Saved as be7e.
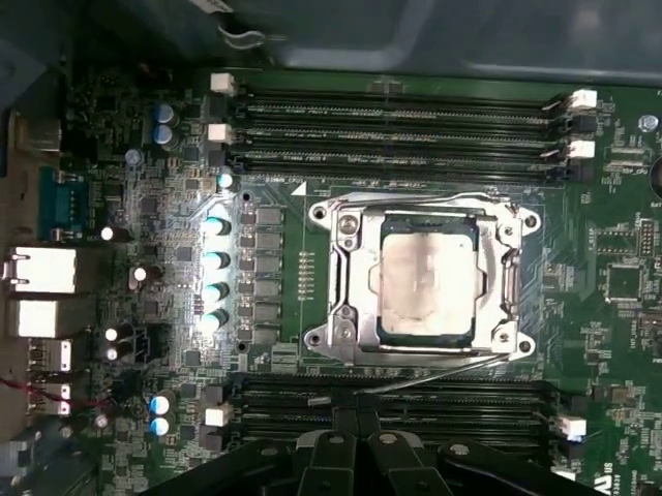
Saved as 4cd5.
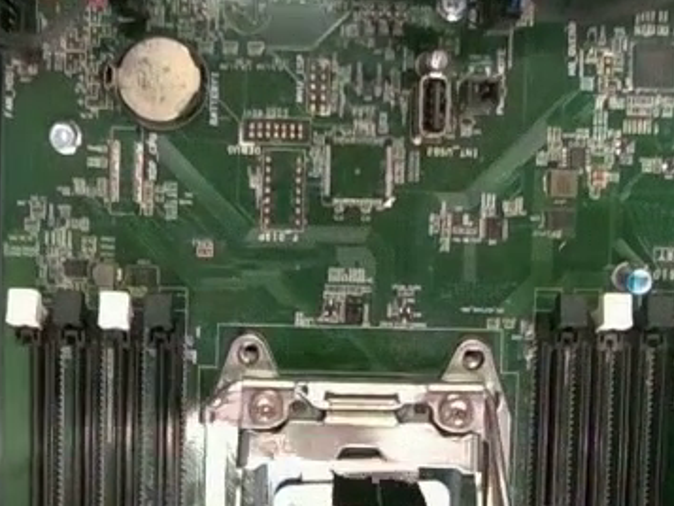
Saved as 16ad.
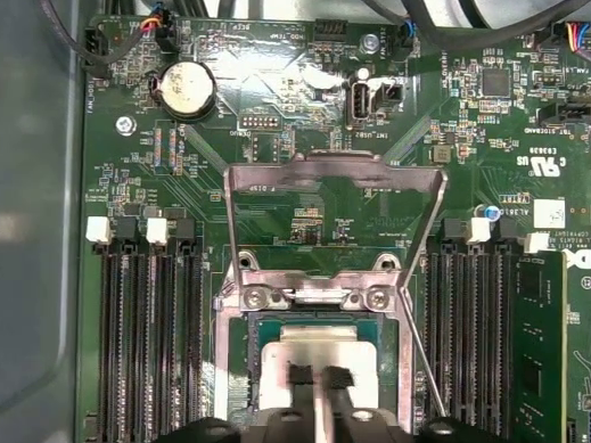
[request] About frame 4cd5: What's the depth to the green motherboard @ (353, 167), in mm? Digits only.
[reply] 187
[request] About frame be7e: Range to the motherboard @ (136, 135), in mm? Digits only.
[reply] 181
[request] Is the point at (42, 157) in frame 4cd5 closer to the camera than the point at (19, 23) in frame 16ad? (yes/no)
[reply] No
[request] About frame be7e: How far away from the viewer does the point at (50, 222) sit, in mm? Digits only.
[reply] 170
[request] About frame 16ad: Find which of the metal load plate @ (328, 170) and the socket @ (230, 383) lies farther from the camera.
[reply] socket
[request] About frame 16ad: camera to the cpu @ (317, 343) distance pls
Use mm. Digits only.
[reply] 163
